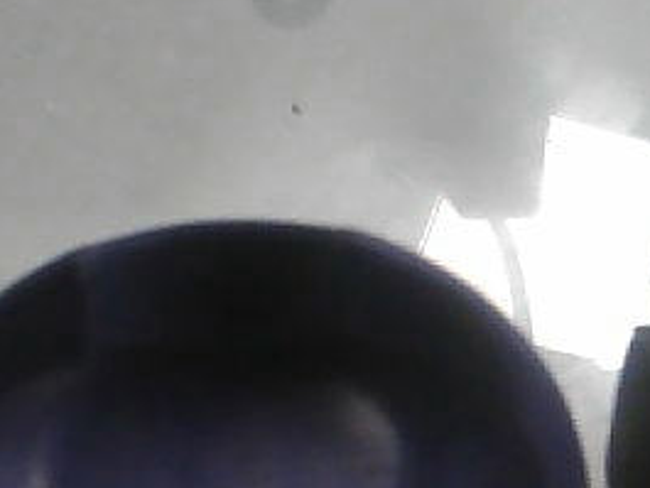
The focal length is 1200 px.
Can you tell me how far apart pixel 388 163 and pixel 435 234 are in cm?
1.2

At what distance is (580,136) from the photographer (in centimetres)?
15.7

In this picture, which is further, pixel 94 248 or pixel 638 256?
pixel 638 256

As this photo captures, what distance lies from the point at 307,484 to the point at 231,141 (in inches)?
2.37

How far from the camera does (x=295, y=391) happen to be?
0.101 meters

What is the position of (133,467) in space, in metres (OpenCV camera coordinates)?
(-0.016, 0.018, 0.100)

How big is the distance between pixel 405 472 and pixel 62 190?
68 mm

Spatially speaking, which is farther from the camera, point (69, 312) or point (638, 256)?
point (638, 256)

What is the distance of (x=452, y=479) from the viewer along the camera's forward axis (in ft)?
0.339

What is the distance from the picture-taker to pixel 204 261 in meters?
0.094

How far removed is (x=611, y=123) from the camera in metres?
0.157

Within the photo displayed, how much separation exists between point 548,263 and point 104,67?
65mm

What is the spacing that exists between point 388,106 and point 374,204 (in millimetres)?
14

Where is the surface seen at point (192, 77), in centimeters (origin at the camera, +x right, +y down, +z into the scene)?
(-1.6, -2.1, 14.8)

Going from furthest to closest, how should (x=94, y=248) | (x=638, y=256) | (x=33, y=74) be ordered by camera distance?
(x=638, y=256), (x=33, y=74), (x=94, y=248)

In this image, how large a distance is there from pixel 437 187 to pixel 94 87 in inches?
1.83

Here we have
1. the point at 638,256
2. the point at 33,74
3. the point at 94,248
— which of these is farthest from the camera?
the point at 638,256

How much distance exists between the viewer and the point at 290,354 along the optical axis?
99 millimetres

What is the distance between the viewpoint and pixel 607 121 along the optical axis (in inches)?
6.17

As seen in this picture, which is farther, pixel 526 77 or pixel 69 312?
pixel 526 77

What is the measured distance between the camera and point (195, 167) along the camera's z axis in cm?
15.3

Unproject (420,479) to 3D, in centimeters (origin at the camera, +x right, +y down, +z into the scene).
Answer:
(0.8, 1.9, 10.4)

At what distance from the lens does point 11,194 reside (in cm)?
15.1
